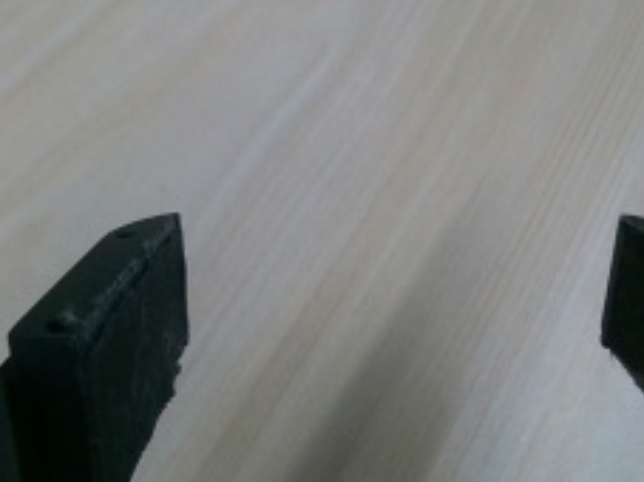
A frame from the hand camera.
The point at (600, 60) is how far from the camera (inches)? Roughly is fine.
7 in
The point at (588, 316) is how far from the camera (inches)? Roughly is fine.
6 in
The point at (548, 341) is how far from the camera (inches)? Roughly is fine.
6 in
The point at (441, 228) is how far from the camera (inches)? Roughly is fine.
6 in
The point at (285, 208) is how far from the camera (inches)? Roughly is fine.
6 in
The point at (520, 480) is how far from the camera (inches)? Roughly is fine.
5 in
